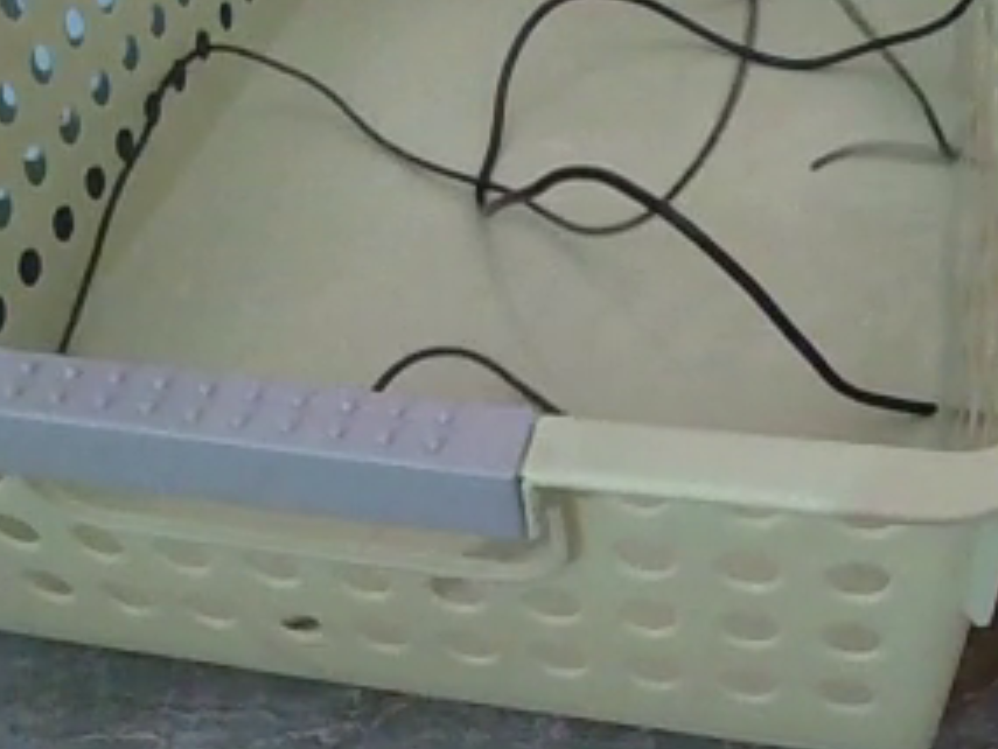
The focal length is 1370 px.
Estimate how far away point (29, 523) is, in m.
0.212
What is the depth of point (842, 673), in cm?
20.0
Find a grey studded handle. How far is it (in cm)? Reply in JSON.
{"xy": [113, 428], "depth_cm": 17.0}
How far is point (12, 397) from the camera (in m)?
0.174
